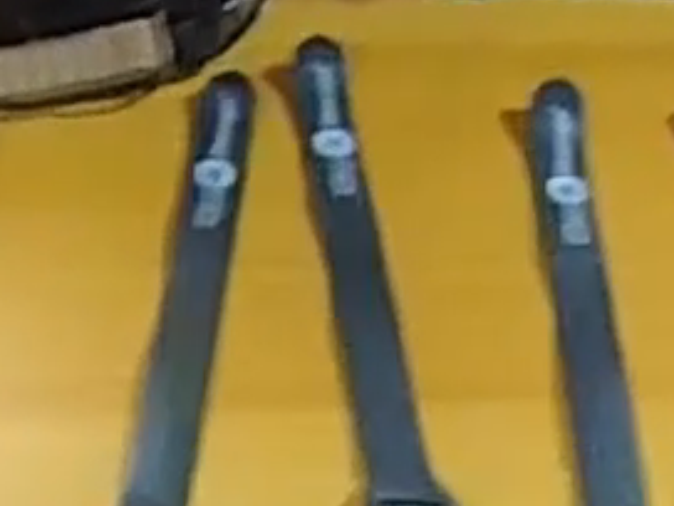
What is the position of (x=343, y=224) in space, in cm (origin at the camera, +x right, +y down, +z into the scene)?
(0.2, -1.0, 55.0)

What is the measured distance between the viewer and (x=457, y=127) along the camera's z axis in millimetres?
583

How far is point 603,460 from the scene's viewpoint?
0.501m

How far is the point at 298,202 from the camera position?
21.80 inches

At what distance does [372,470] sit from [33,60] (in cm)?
18.8

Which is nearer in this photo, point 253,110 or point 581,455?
point 581,455

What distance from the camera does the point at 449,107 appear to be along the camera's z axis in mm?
588

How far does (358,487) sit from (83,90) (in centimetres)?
17.3

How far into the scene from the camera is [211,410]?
49.6 cm

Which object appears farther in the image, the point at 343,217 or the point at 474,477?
the point at 343,217

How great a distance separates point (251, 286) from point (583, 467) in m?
0.116

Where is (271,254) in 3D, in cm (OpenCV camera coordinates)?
(-2.1, 0.0, 53.9)

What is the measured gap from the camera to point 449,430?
0.504 m

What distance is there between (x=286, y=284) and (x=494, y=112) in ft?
0.356

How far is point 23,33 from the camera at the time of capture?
575 mm

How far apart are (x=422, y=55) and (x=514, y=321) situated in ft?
0.383

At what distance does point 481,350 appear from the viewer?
0.524 meters

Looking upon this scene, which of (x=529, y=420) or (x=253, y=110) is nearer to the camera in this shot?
(x=529, y=420)

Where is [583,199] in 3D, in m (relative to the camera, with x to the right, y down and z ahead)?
(0.083, -0.018, 0.566)

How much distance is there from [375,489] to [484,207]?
4.85 inches

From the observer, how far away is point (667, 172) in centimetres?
57.8
